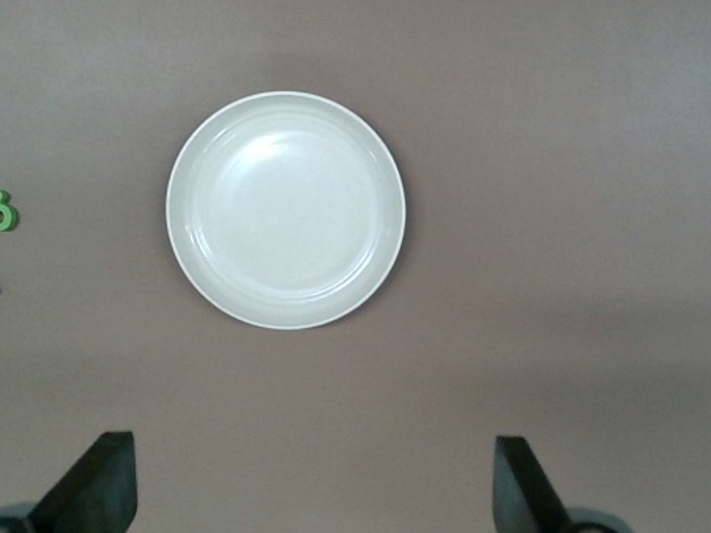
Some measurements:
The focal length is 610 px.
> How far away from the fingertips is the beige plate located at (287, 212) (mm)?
374 mm
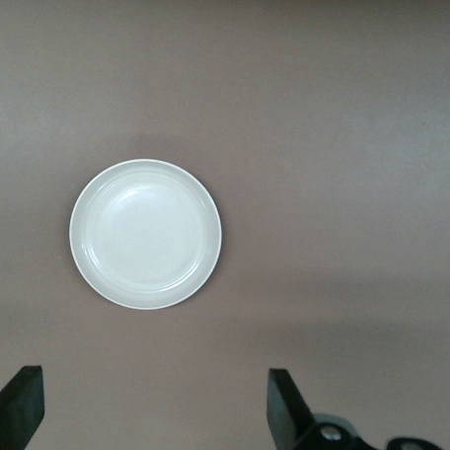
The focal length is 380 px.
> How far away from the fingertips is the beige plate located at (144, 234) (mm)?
365 mm
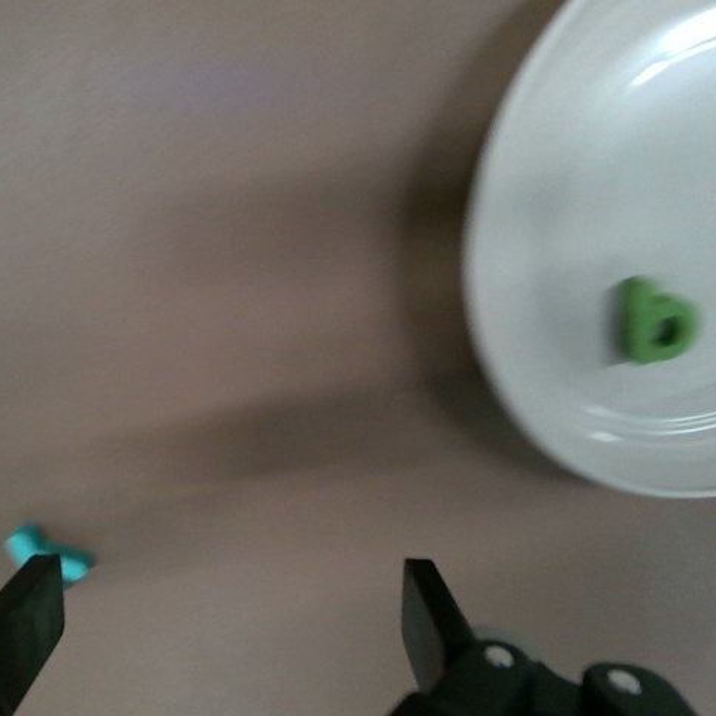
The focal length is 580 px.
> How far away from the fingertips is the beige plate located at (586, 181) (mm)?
170 mm
